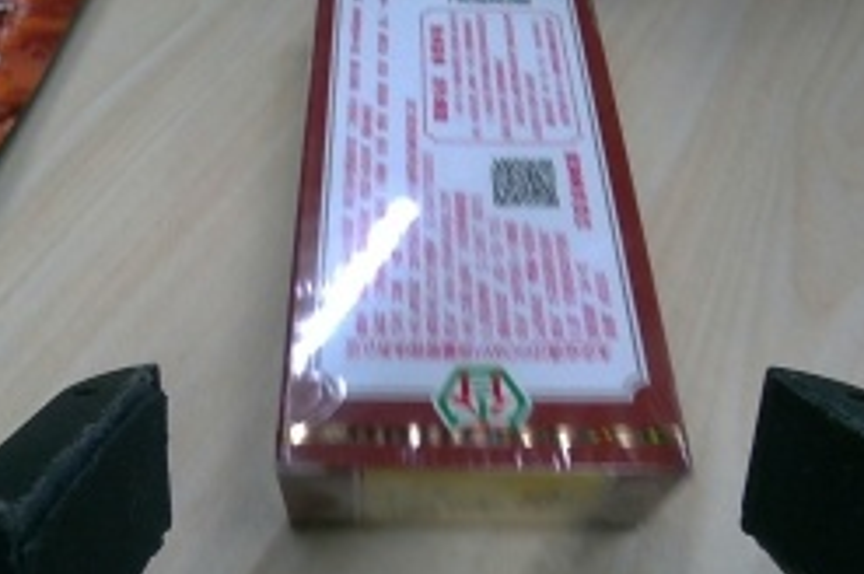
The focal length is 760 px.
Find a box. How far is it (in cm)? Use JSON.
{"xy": [480, 404], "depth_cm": 11.0}
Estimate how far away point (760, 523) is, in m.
0.09
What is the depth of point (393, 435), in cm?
10.7
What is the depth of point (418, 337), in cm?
11.5
